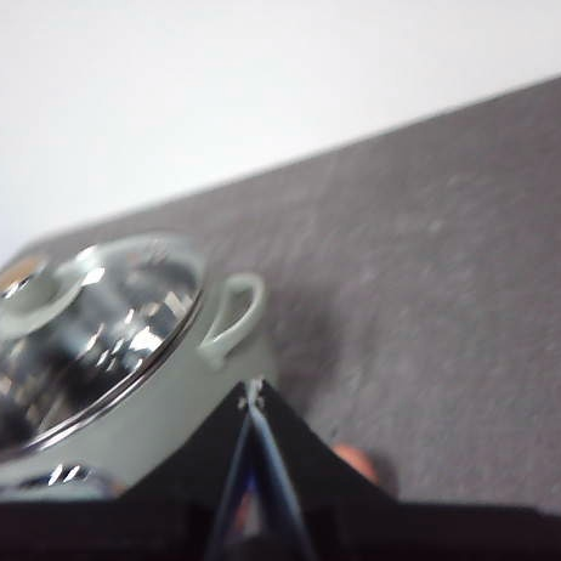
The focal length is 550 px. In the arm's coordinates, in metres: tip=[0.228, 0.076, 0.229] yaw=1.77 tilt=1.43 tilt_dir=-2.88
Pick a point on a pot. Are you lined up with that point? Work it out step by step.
Pot: at (171, 425)
Where the gripper would land if lowered vertically: below the picture
Offset right in the picture ≈ -0.104 m
Offset up in the picture ≈ 0.146 m
Picture right, in the arm's axes = (cos(yaw), sin(yaw)) = (cos(1.77), sin(1.77)) = (-0.198, 0.980)
Picture up, in the arm's axes = (-sin(yaw), cos(yaw)) = (-0.980, -0.198)
Move = offset right × picture right + offset up × picture up = -0.104 × (-0.198, 0.980) + 0.146 × (-0.980, -0.198) = (-0.122, -0.131) m
New position = tip + move = (0.228, 0.076) + (-0.122, -0.131) = (0.106, -0.055) m
Length of the move = √((-0.122)² + (-0.131)²) = 0.179 m
Lined up (within 0.02 m)? 0.179 ≥ 0.02, so no
